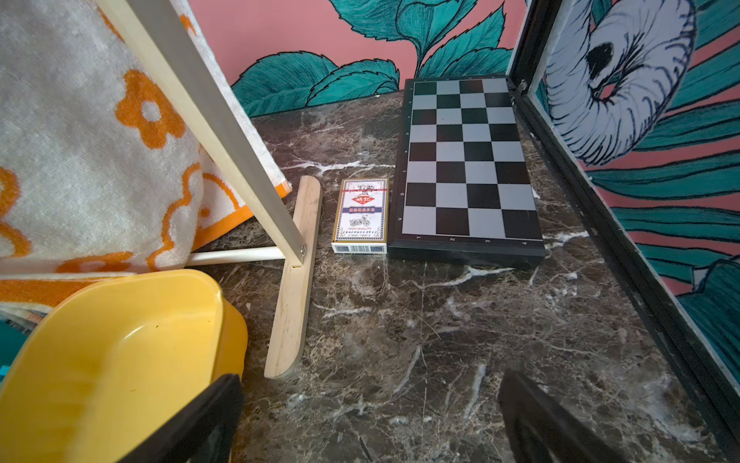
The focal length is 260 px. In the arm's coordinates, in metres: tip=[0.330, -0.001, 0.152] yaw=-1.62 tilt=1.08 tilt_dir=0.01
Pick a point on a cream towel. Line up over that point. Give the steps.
Cream towel: pixel (79, 139)
Spot straight below the gripper: (387, 413)
Offset right in the image ≈ -0.180 m
Offset up in the image ≈ 0.125 m
Image right, in the arm's axes = (cos(yaw), sin(yaw)) = (cos(-1.62), sin(-1.62)) = (-0.049, -0.999)
Image up, in the arm's axes = (-sin(yaw), cos(yaw)) = (0.999, -0.049)
Move = offset right · image right + offset up · image up = -0.180 · (-0.049, -0.999) + 0.125 · (0.999, -0.049) = (0.134, 0.174) m
Goal = tip + move = (0.330, -0.001) + (0.134, 0.174) = (0.464, 0.173) m
Length of the move = √(0.134² + 0.174²) = 0.220 m
Lined up to begin with (within 0.02 m)? 0.220 ≥ 0.02, so no
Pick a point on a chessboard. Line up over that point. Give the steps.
Chessboard: pixel (469, 161)
Spot straight below the gripper: (387, 413)
Offset right in the image ≈ 0.102 m
Offset up in the image ≈ 0.224 m
Image right, in the arm's axes = (cos(yaw), sin(yaw)) = (cos(-1.62), sin(-1.62)) = (-0.049, -0.999)
Image up, in the arm's axes = (-sin(yaw), cos(yaw)) = (0.999, -0.049)
Move = offset right · image right + offset up · image up = 0.102 · (-0.049, -0.999) + 0.224 · (0.999, -0.049) = (0.219, -0.113) m
Goal = tip + move = (0.330, -0.001) + (0.219, -0.113) = (0.549, -0.114) m
Length of the move = √(0.219² + (-0.113)²) = 0.246 m
Lined up to begin with (within 0.02 m)? 0.246 ≥ 0.02, so no
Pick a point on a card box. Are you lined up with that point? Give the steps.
Card box: pixel (361, 215)
Spot straight below the gripper: (387, 413)
Offset right in the image ≈ -0.023 m
Offset up in the image ≈ 0.173 m
Image right, in the arm's axes = (cos(yaw), sin(yaw)) = (cos(-1.62), sin(-1.62)) = (-0.049, -0.999)
Image up, in the arm's axes = (-sin(yaw), cos(yaw)) = (0.999, -0.049)
Move = offset right · image right + offset up · image up = -0.023 · (-0.049, -0.999) + 0.173 · (0.999, -0.049) = (0.174, 0.015) m
Goal = tip + move = (0.330, -0.001) + (0.174, 0.015) = (0.504, 0.014) m
Length of the move = √(0.174² + 0.015²) = 0.175 m
Lined up (within 0.02 m)? 0.175 ≥ 0.02, so no
